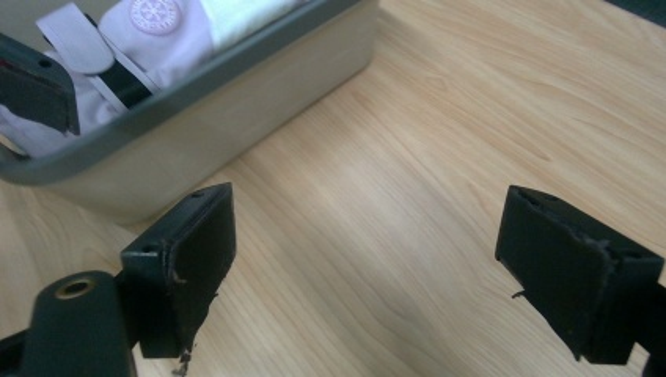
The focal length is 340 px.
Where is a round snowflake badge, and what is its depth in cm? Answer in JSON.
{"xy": [153, 25], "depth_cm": 21.5}
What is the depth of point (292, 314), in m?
0.201
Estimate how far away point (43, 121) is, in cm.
11.6
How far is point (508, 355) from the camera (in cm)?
18.5
